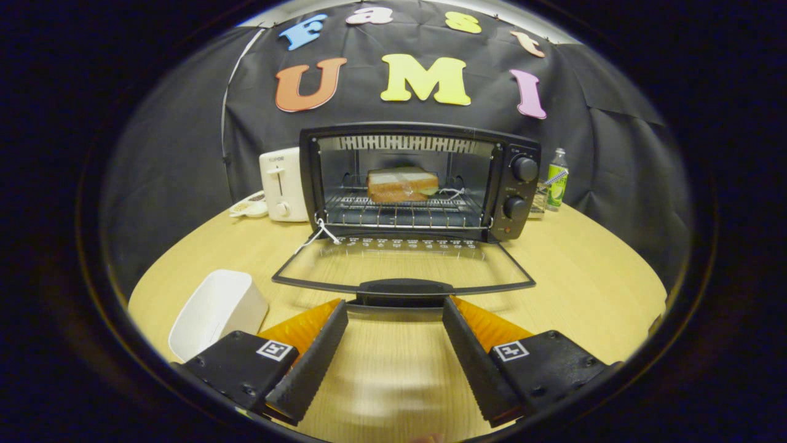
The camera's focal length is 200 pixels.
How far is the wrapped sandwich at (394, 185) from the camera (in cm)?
29.4
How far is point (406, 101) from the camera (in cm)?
60.8
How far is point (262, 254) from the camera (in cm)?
27.7
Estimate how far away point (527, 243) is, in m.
0.323
